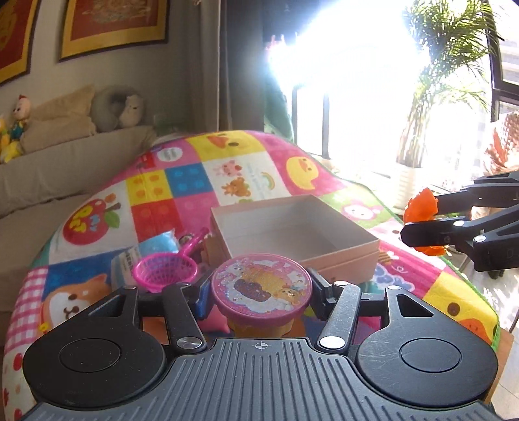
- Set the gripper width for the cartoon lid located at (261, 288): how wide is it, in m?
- It's about 0.047 m across.
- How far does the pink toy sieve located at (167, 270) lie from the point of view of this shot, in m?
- Estimated at 0.296 m.
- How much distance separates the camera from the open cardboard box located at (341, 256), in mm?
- It's about 282 mm away.
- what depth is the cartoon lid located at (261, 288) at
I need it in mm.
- The camera is 112 mm from the cartoon lid located at (261, 288).
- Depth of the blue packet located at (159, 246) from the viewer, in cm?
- 32.0 cm, roughly.
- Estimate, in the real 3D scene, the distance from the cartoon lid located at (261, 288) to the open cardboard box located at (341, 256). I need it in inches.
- Close to 7.8 in.
